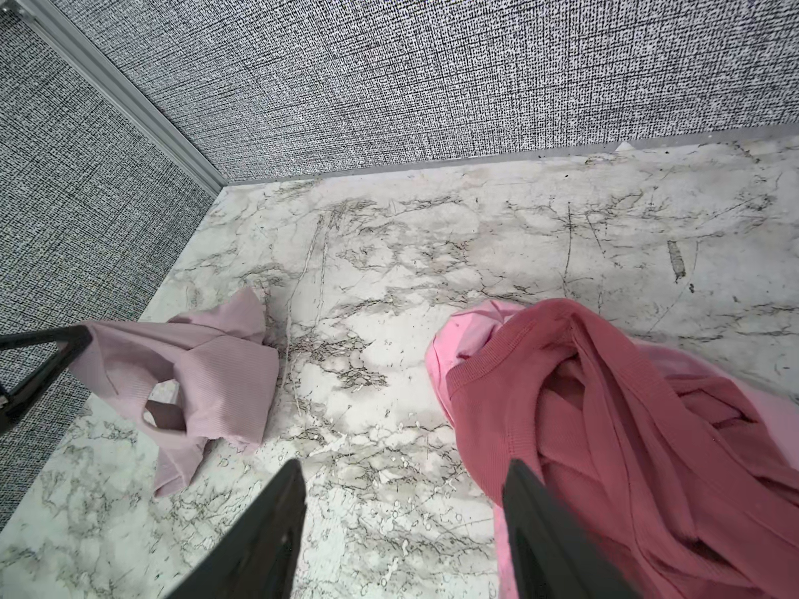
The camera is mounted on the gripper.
<question>The brighter pink garment at (464, 337) sideways from the fingers: how far? Reply in plain English.</question>
<answer>It comes to 57 millimeters right.</answer>
<question>The dark dusty-rose garment at (615, 415) sideways from the fingers: how far? Reply in plain English.</question>
<answer>It comes to 122 millimeters right.</answer>
<question>Still short of the brighter pink garment at (464, 337) after the jaws advance 140 millimeters straight ahead? Return a boolean.</question>
<answer>true</answer>
<question>What's the range from the camera to the dark dusty-rose garment at (615, 415)? Reply in plain English.</question>
<answer>192 millimeters, roughly.</answer>
